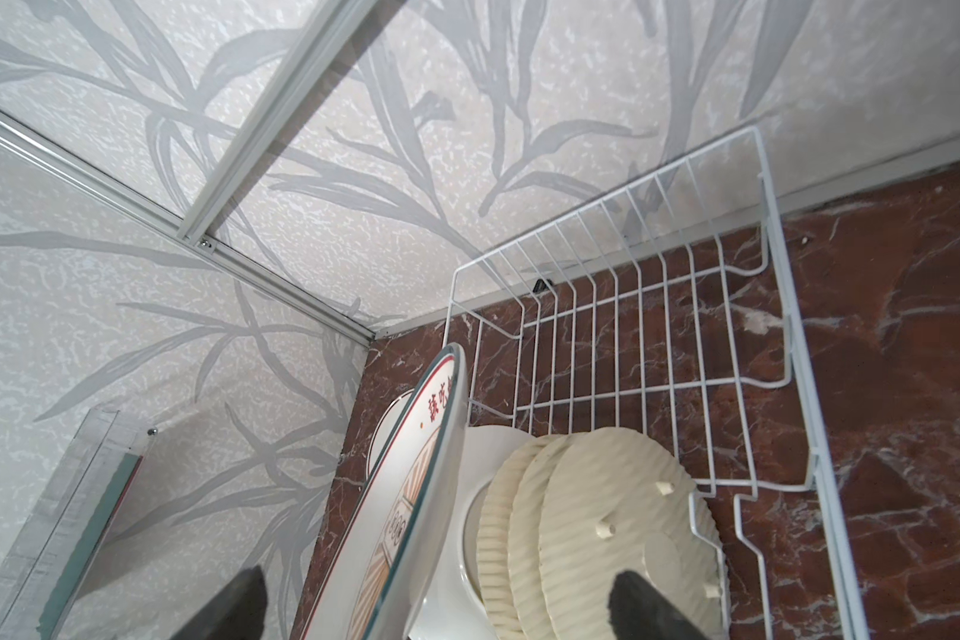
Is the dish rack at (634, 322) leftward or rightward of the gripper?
right

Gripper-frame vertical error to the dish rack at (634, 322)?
down: 8.0 cm

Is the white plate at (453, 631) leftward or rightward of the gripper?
right

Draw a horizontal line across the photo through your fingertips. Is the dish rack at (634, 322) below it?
no

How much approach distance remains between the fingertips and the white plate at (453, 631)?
12.7 cm

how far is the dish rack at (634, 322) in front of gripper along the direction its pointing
36.4 cm

